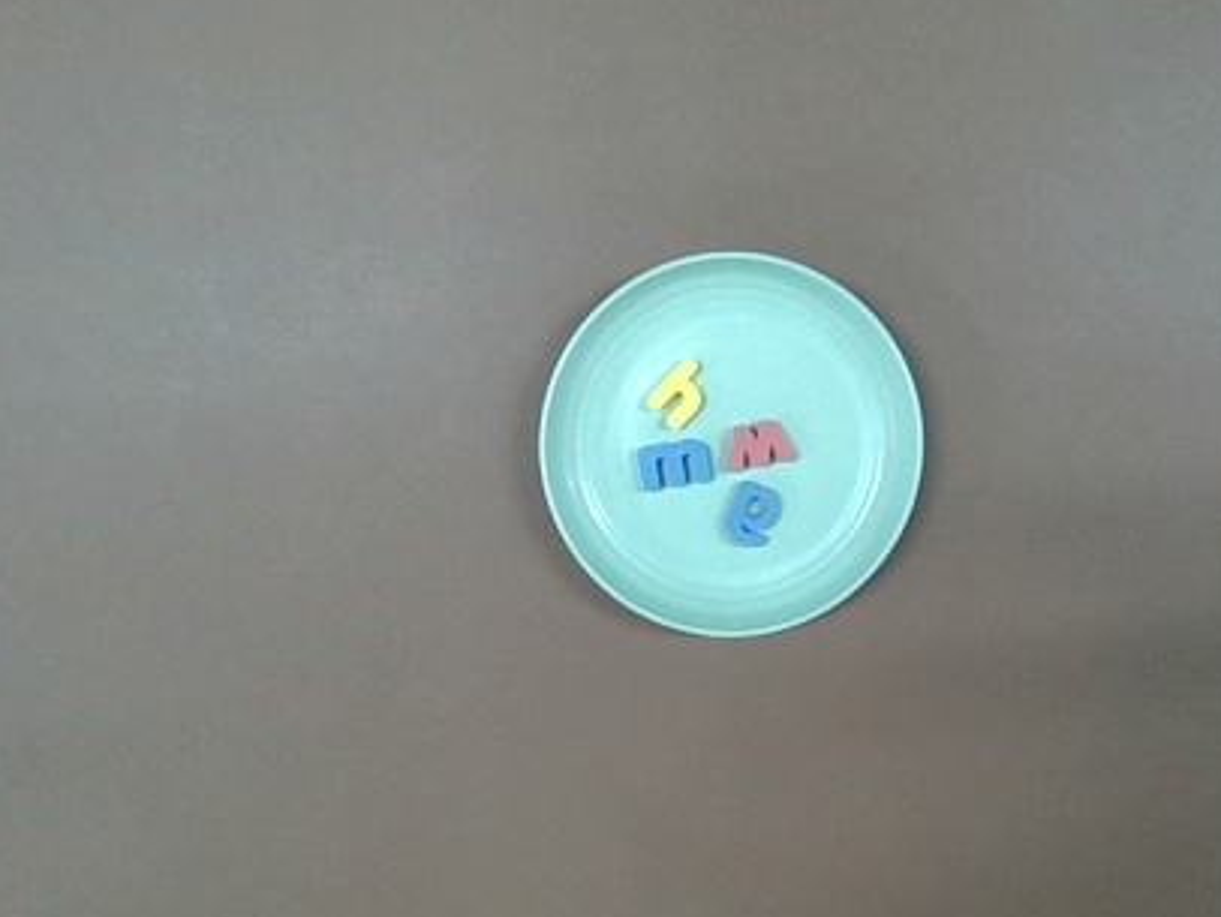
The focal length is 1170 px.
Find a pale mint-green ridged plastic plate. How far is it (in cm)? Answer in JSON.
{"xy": [789, 350], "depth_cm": 62.1}
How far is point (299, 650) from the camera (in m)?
0.653
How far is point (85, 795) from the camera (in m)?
0.666
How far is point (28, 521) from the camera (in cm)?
64.1
